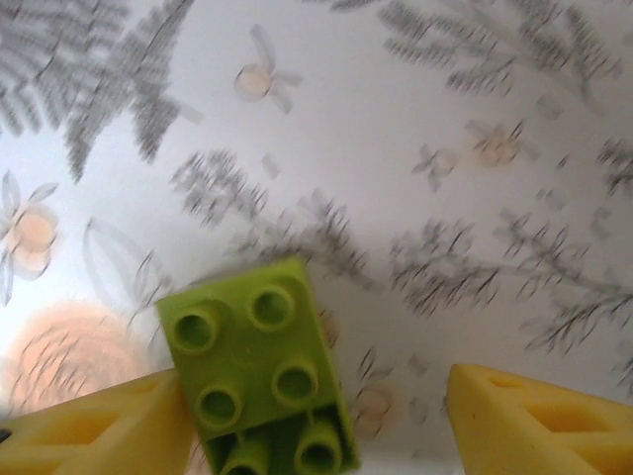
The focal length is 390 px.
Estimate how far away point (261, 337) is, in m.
0.080
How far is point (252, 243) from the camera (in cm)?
9.9
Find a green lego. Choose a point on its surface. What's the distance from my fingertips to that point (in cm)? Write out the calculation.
Where the fingertips would meet: at (324, 384), depth ≈ 9.3 cm
Green lego: at (253, 361), depth ≈ 8.0 cm
Ahead = object depth - fingertip depth = 8.0 - 9.3 = -1.3 cm
Right of the fingertips ≈ -1.5 cm
Down from the fingertips ≈ -1.0 cm
Straight-line distance = sqrt(ahead^2 + right^2 + down^2) = sqrt((-1.3)^2 + (-1.5)^2 + (-1.0)^2) = 2.2 cm
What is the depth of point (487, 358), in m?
0.100
